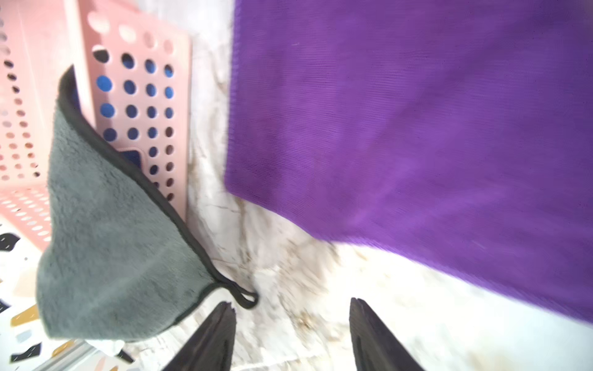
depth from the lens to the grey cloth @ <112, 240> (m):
0.143
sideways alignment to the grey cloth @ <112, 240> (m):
0.124 to the left
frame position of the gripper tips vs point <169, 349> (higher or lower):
higher
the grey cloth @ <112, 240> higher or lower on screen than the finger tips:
higher
